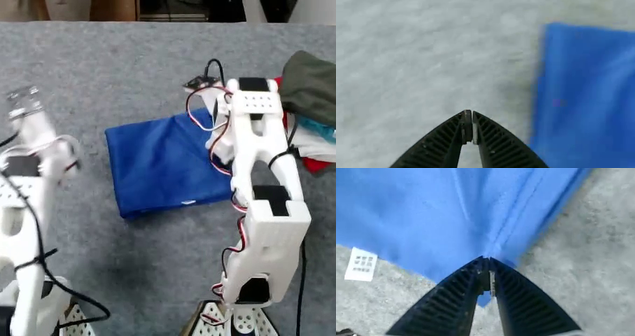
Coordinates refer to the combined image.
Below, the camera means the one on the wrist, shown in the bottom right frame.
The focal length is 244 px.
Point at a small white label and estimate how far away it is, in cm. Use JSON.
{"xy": [360, 264], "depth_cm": 18.5}
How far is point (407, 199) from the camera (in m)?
0.153
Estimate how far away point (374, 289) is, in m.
0.198
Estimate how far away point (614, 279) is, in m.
0.162
